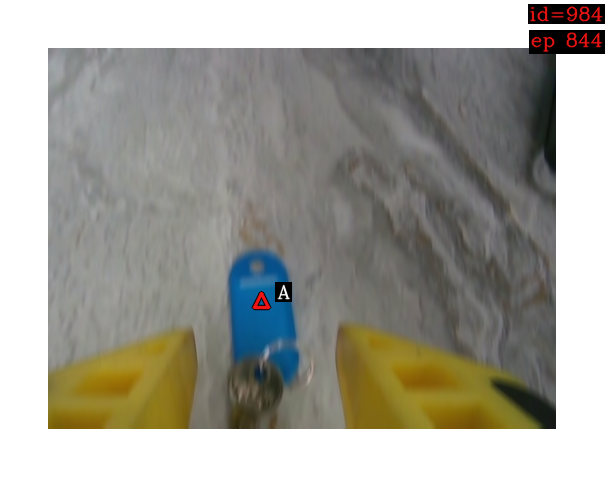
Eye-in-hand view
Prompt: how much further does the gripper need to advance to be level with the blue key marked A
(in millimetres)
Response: 33 millimetres

